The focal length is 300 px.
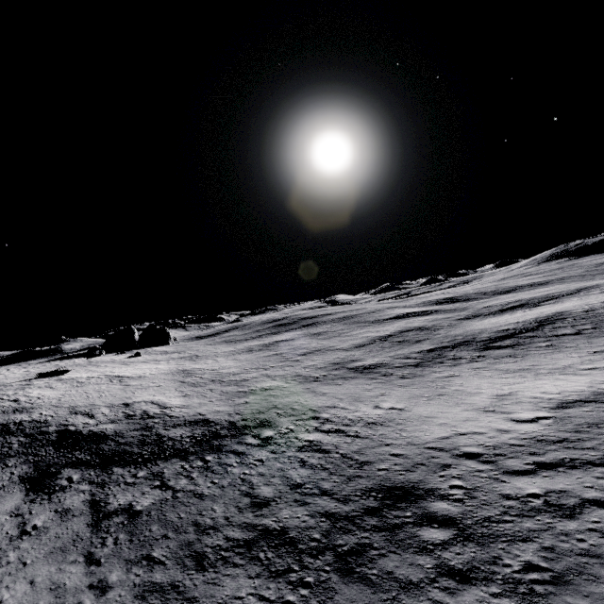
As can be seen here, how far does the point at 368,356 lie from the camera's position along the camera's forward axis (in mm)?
39406

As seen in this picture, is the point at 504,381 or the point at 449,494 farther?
the point at 504,381

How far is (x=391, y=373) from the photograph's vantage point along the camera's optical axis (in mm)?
30828

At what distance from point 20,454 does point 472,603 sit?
1143 inches

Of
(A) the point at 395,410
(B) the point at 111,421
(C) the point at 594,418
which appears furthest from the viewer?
(B) the point at 111,421

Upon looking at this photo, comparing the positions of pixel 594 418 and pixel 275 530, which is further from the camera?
pixel 594 418

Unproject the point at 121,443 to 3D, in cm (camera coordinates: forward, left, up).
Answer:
(2317, 1387, -1083)

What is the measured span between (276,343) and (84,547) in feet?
183

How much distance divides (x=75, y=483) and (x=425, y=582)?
20394mm

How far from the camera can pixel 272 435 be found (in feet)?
69.7

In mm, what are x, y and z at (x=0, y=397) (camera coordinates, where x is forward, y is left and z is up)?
(32250, 32200, -10229)

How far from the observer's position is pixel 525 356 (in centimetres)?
2742

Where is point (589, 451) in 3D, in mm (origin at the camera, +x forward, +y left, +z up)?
(13094, -12460, -6485)

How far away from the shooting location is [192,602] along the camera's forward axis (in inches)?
405

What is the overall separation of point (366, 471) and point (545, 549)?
735 centimetres

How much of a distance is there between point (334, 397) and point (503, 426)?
507 inches

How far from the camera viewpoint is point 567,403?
17.6 m

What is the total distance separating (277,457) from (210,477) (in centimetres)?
397

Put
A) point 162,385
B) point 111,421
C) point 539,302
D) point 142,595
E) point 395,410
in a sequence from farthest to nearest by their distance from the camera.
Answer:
point 539,302, point 162,385, point 111,421, point 395,410, point 142,595

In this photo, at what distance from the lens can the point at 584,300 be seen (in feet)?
136

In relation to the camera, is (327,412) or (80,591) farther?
(327,412)

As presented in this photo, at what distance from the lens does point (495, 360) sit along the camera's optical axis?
1115 inches

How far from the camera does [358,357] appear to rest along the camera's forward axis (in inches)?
1564
